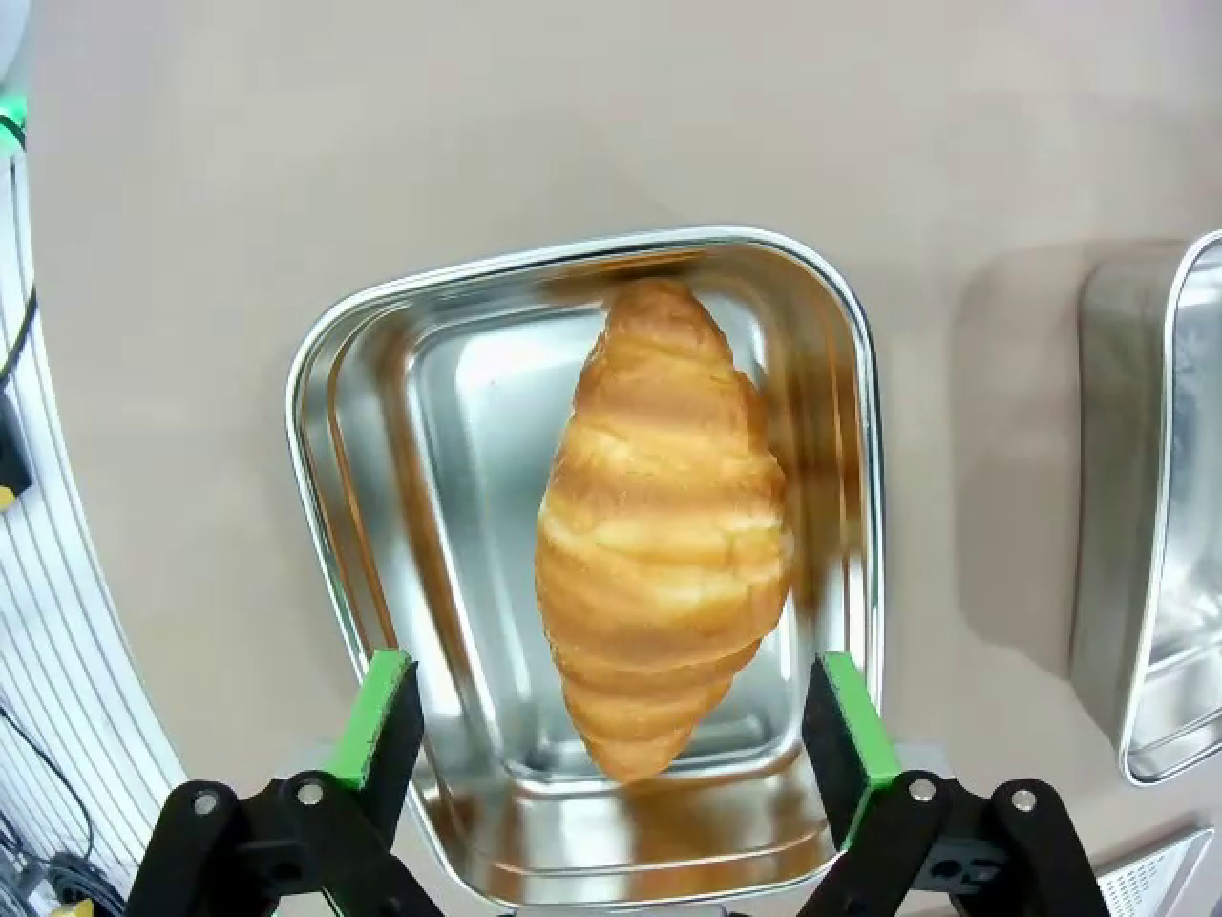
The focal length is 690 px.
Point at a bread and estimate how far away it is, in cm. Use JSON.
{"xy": [663, 526], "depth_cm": 16.0}
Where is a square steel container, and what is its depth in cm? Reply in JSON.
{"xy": [377, 480], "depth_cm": 17.2}
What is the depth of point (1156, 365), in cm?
13.8
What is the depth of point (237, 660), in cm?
22.6
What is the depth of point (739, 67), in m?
0.17
